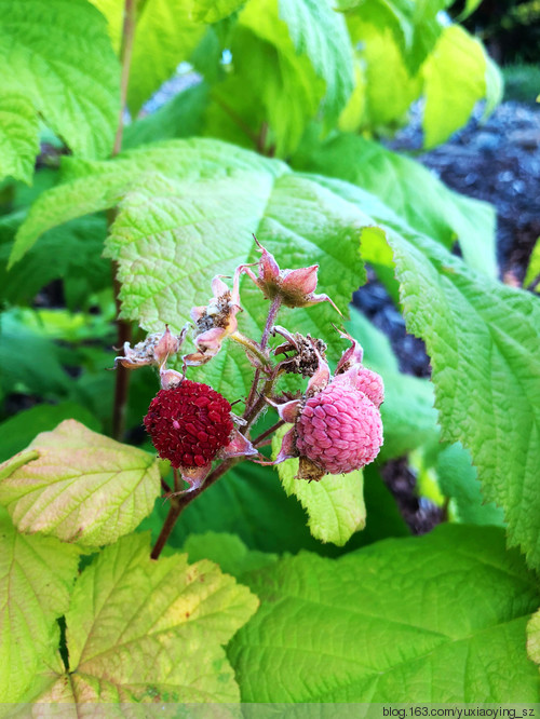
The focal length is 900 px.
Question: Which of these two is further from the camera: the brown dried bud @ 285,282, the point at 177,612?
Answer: point at 177,612

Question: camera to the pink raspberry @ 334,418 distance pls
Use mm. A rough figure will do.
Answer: 153

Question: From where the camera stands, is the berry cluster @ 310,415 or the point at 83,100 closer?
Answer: berry cluster @ 310,415

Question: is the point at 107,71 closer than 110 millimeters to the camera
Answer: No

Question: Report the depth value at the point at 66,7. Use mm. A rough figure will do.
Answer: 237

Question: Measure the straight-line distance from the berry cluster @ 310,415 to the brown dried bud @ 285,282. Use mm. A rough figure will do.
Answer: 25

